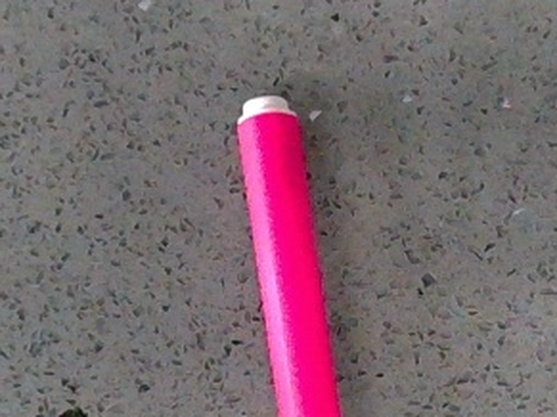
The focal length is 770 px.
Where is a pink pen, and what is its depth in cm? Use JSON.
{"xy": [272, 140], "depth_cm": 18.6}
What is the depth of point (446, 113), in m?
0.194
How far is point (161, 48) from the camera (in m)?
0.204
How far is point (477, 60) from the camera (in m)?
0.193
